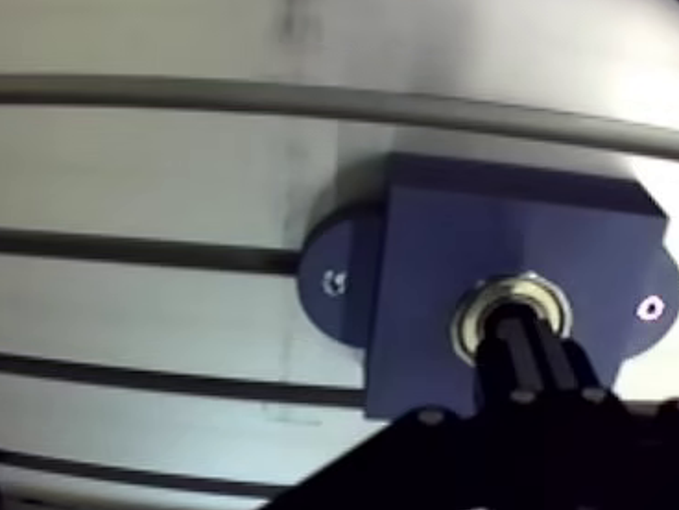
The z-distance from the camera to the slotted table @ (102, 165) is 20 cm.
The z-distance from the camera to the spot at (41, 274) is 22 cm.
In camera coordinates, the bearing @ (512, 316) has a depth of 17 cm.
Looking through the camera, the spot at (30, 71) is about 18 cm away.
